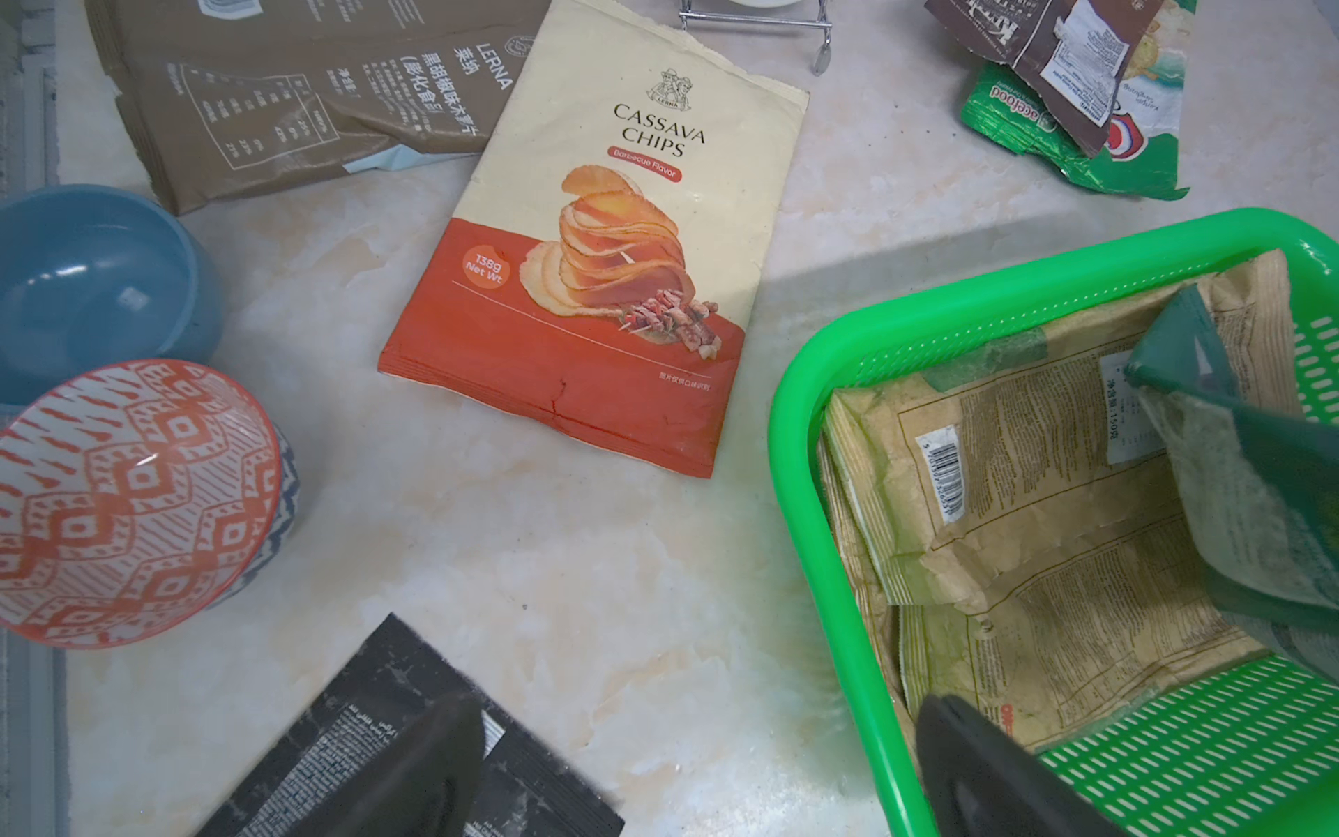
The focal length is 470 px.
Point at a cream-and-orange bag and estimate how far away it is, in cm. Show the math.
Position in the image: (579, 306)
Endpoints: (473, 177), (759, 277)
Apparent size = √((759 - 473)² + (277 - 177)²) = 303 px
True size ≈ 18.7 cm
Depth = focal length · true size / apparent size = 470 · 18.7 / 303 = 29.0 cm
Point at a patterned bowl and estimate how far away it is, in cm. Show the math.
Position in the image: (146, 460)
Endpoints: (148, 360), (148, 636)
Apparent size = 636 - 360 = 276 px
True size ≈ 11.3 cm
Depth = focal length · true size / apparent size = 470 · 11.3 / 276 = 19.2 cm
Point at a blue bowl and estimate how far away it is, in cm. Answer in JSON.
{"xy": [137, 271], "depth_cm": 25.7}
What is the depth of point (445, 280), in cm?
26.8
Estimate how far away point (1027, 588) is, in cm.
25.1
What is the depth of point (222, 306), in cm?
25.7
